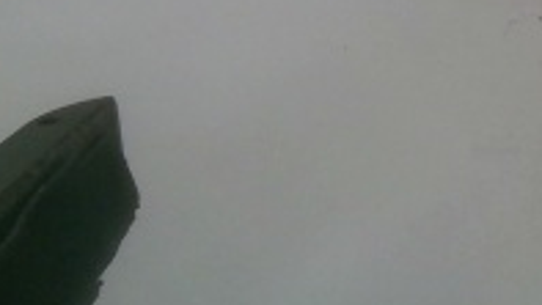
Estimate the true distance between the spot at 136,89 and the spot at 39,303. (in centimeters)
Somewhere around 20.0 cm.
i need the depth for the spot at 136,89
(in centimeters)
Maybe 26.6 cm.
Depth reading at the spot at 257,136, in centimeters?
About 24.3 cm.
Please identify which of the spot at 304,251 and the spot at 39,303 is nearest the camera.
Pretty sure it's the spot at 39,303.
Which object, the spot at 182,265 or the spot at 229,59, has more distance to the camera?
The spot at 229,59, it's more distant.
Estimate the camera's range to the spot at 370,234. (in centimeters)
20.2 cm.
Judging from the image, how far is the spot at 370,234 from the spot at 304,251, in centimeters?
Estimated: 2.4 cm.
